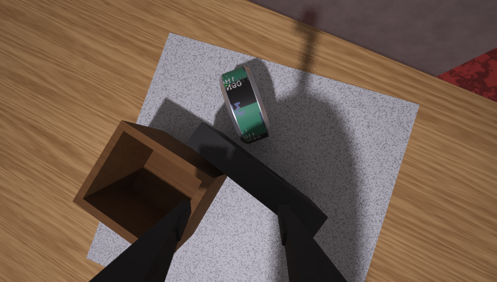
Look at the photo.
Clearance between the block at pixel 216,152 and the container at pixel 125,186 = 0.010 m
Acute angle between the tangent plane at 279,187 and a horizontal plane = 0 deg
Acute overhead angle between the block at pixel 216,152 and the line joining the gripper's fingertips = 35 deg
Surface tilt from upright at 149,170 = 90 deg
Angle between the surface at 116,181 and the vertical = 0 deg
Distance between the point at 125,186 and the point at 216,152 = 0.154 m
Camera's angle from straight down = 7 deg
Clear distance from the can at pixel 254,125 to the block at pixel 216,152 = 0.007 m
